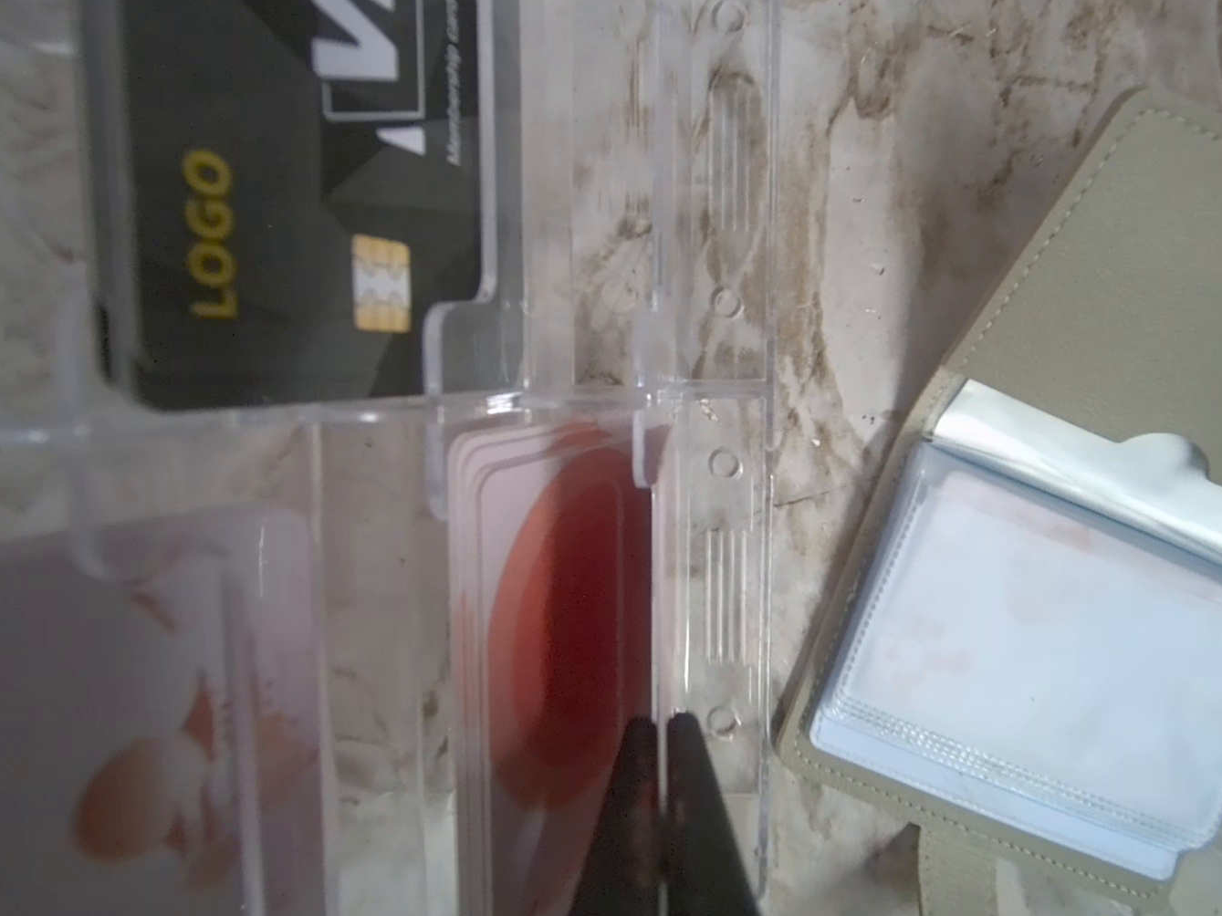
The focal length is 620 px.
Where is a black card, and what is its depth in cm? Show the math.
Position in the image: (284, 143)
Opposite edges: (92, 120), (478, 113)
Apparent size = sqrt((478 - 92)^2 + (120 - 113)^2) = 386 px
Real size ≈ 4.3 cm
Depth = focal length * real size / apparent size = 620 * 4.3 / 386 = 6.9 cm
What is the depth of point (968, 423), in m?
0.140
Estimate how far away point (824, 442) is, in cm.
14.6
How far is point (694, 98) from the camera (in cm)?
14.2
